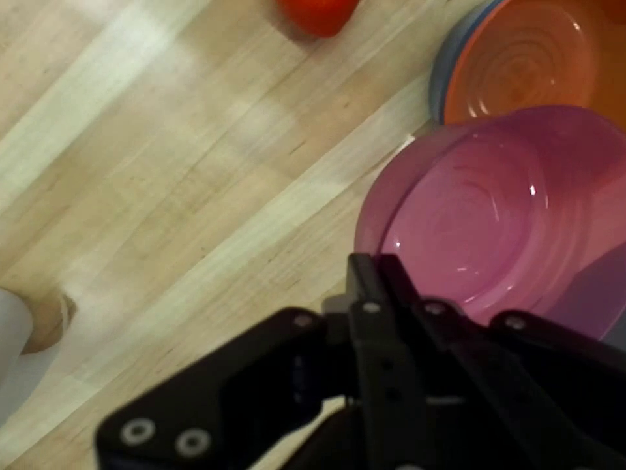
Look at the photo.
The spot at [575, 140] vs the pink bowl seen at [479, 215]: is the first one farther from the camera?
nope
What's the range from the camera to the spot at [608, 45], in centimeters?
26.5 cm
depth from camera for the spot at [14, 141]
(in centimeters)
26.1 cm
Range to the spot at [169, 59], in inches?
10.1 in
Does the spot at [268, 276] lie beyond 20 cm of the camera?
yep
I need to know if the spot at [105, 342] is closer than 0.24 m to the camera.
nope
